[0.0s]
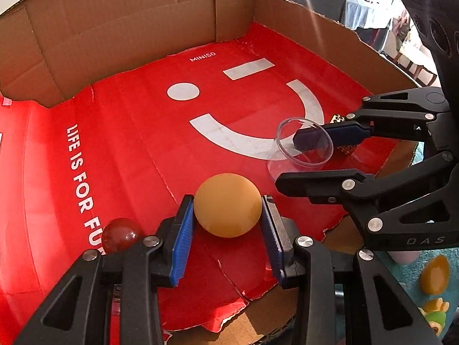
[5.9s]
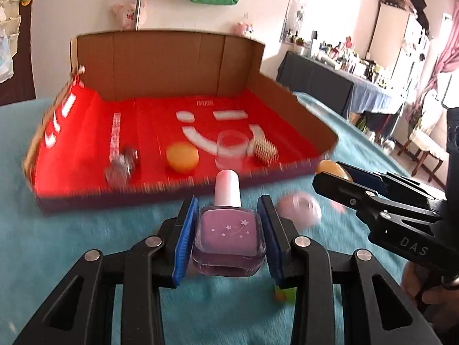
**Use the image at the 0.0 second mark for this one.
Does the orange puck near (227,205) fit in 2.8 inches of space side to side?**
Yes

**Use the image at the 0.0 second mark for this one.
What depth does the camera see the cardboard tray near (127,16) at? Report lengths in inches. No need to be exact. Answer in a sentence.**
Its depth is about 7 inches.

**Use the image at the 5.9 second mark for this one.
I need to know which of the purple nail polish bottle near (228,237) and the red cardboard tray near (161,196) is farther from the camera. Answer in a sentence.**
That's the red cardboard tray.

